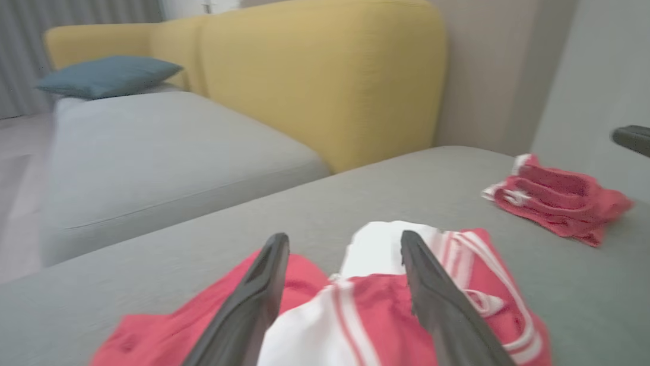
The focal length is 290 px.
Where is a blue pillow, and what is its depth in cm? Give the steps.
Pixel: (114, 76)
Edges: (36, 85), (181, 67)
Apparent size = √((181 - 36)² + (85 - 67)²) = 146 px
Physical size ≈ 64.6 cm
Depth = focal length × physical size / apparent size = 290 × 64.6 / 146 = 128.3 cm
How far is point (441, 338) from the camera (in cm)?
7.2
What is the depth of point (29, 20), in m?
2.223
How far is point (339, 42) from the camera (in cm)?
61.0
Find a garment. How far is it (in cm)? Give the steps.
Pixel: (552, 196)
Edges: (544, 226), (570, 171)
Apparent size = √((570 - 544)² + (226 - 171)²) = 61 px
Physical size ≈ 7.5 cm
Depth = focal length × physical size / apparent size = 290 × 7.5 / 61 = 35.7 cm
